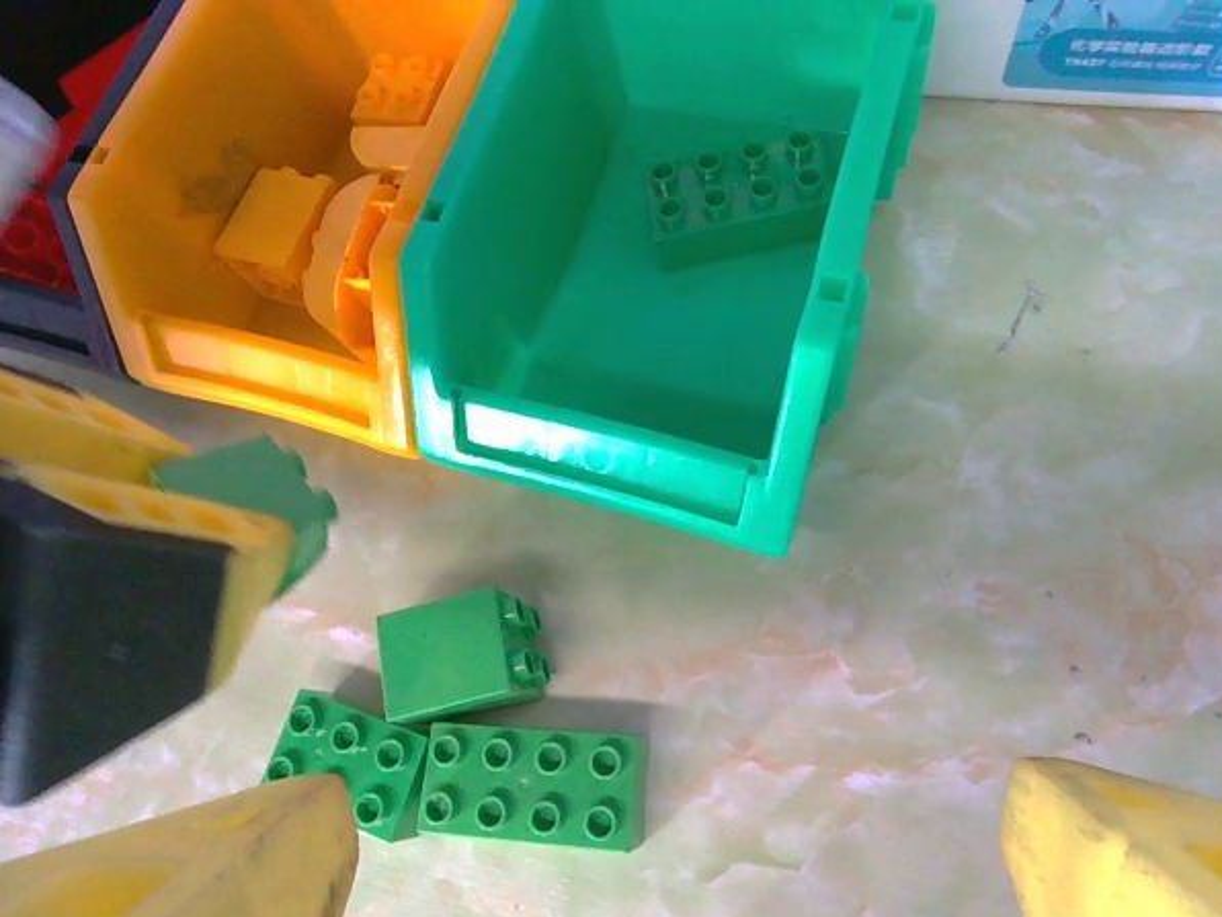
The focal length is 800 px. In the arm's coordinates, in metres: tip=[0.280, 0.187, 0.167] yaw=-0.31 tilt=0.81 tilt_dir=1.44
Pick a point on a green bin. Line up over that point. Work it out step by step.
Green bin: at (618, 440)
Going straight down, the gripper lands at: (774, 795)
Error right in the image ≈ -0.034 m
Error up in the image ≈ 0.096 m
Image right, in the arm's axes = (cos(yaw), sin(yaw)) = (cos(-0.31), sin(-0.31)) = (0.952, -0.305)
Image up, in the arm's axes = (-sin(yaw), cos(yaw)) = (0.305, 0.952)
Move = error right * image right + error up * image up = -0.034 * (0.952, -0.305) + 0.096 * (0.305, 0.952) = (-0.003, 0.102) m
Goal = tip + move = (0.280, 0.187) + (-0.003, 0.102) = (0.277, 0.289) m
Distance to move = sqrt((-0.003)^2 + 0.102^2) = 0.102 m
Lined up already (within 0.02 m)? 0.102 >= 0.02, so no
